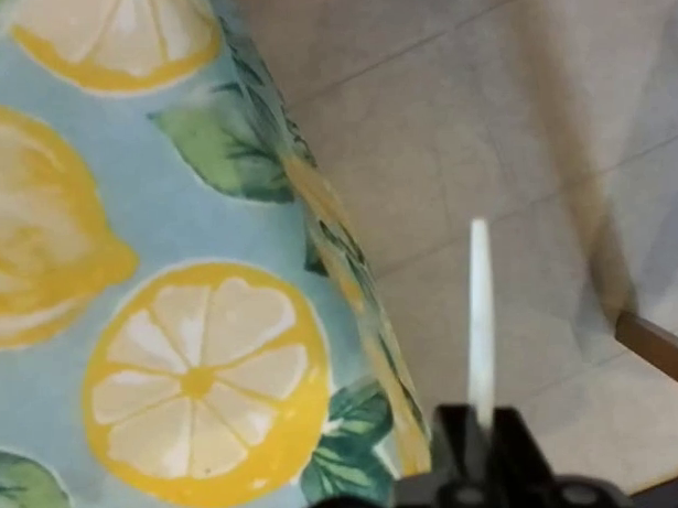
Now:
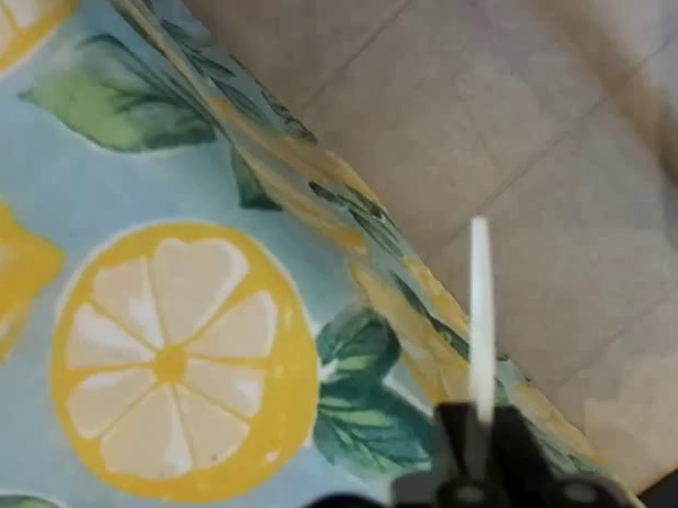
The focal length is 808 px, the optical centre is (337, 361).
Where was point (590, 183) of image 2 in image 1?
[524, 263]
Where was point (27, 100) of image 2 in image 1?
[153, 122]
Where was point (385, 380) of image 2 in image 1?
[375, 447]
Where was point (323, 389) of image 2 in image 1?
[322, 440]
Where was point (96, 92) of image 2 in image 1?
[216, 134]
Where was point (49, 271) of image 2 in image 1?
[120, 272]
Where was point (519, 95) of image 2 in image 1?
[488, 164]
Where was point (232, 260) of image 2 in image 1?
[283, 311]
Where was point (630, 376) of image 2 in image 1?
hidden
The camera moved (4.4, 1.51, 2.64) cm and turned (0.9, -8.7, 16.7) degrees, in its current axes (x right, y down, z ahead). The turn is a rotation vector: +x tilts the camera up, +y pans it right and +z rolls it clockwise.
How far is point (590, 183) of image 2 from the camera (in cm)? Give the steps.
Same point in image 1: (524, 263)
Lens distortion: small
Corrected for the turn = (524, 263) rotated by (-0.9, 8.7, -16.7) degrees = (620, 202)
Shift in x = 620 - 590 = 30 px
Pixels from centre = 620 - 337 = 283 px
Depth = (focal length * move right - pixels from centre * move ahead) / shift = (808 * 4.4 - 283 * 2.64) / 30 = (3555.2 - 747.12) / 30 = 2808.08 / 30 = 93.6 cm
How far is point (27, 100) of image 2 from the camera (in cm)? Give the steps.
Same point in image 1: (153, 122)
Lens distortion: small
Corrected for the turn = (153, 122) rotated by (-0.9, 8.7, -16.7) degrees = (221, 186)
Shift in x = 221 - 27 = 194 px
Pixels from centre = 221 - 337 = -116 px
Depth = (focal length * move right - pixels from centre * move ahead) / shift = (808 * 4.4 - (-116) * 2.64) / 194 = (3555.2 - (-306.24)) / 194 = 3861.44 / 194 = 19.9 cm
